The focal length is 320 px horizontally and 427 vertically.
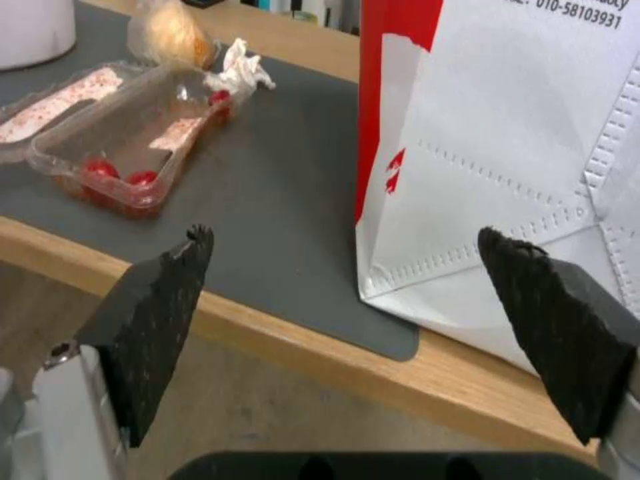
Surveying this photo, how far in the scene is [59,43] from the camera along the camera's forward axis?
40.0 centimetres

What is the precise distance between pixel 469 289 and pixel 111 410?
197 millimetres

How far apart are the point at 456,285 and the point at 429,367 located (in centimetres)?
4.7

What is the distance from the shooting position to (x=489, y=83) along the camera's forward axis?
0.538ft

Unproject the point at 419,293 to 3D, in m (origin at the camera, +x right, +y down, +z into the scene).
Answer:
(0.068, 0.028, 0.224)

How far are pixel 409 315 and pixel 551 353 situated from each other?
0.457 feet

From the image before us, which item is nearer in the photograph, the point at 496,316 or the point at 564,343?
the point at 564,343

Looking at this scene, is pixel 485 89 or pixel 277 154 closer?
pixel 485 89

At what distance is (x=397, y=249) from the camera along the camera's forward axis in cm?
22.0

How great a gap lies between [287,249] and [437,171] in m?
0.127

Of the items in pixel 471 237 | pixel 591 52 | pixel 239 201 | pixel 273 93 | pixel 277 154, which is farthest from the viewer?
pixel 273 93

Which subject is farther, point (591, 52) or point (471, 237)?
point (471, 237)

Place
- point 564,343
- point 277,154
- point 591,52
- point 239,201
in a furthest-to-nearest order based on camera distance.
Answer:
1. point 277,154
2. point 239,201
3. point 591,52
4. point 564,343

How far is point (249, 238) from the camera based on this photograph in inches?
10.44

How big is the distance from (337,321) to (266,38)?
51.4cm

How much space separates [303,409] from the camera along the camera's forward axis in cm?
98.5

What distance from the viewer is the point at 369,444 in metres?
0.951

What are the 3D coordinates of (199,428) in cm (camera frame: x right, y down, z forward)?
(-33.7, 39.5, 90.1)

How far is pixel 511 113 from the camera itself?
164 mm

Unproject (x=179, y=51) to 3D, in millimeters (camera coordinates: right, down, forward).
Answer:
(-182, -183, 416)

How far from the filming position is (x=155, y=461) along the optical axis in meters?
0.833

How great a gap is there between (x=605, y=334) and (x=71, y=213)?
1.036 ft

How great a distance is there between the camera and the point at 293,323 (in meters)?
0.224
